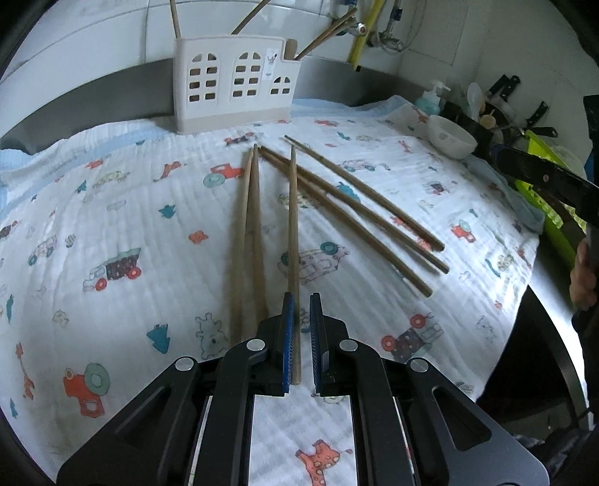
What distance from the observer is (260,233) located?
0.174 m

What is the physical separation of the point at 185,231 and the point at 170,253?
2.2 cm

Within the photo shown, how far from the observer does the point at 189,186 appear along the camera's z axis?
0.646ft

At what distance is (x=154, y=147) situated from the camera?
0.784 ft

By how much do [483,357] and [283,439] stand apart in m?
0.162

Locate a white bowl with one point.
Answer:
(451, 140)

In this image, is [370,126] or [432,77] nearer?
[370,126]

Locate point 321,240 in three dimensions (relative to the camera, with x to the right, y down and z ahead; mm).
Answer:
(15, -1, 180)

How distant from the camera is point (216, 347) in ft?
0.375

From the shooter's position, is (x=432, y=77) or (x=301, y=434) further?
(x=432, y=77)

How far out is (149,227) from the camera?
157mm

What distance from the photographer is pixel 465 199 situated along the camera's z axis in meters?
0.288

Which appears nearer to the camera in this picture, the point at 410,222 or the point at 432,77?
the point at 410,222

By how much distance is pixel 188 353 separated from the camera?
4.23 inches

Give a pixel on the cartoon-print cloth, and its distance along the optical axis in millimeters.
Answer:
[112,194], 173 millimeters

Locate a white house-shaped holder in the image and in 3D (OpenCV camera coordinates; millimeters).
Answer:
(236, 86), at (-90, -213, 255)

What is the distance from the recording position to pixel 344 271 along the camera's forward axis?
6.44 inches

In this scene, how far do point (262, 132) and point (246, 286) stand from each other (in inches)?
9.30

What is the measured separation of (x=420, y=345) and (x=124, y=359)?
18.9 centimetres

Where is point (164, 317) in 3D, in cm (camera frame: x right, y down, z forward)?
(-8.4, 4.6, 11.7)
